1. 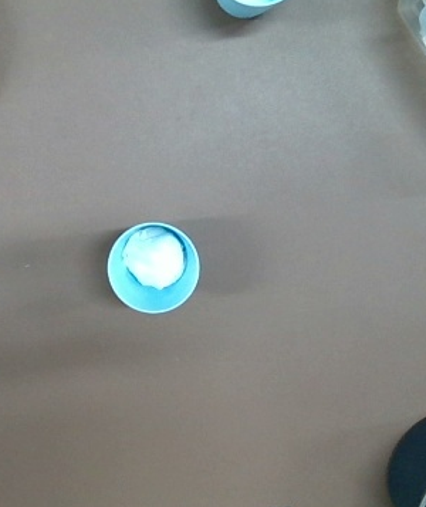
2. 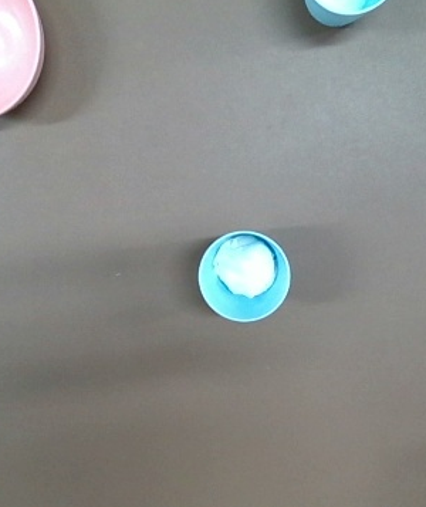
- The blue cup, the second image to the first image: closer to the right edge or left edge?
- Left edge
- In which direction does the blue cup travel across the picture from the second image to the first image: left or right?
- Left
